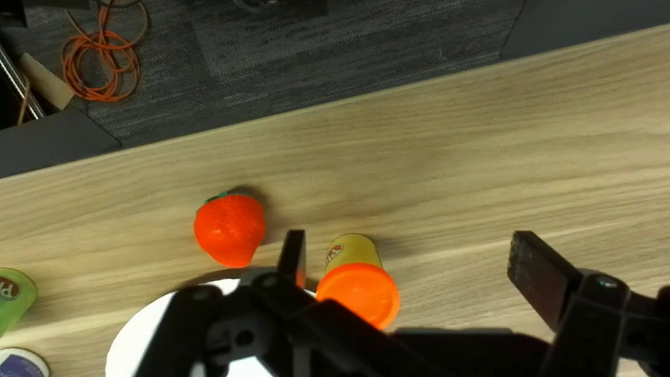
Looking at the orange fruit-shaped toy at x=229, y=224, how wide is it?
roughly 43 mm
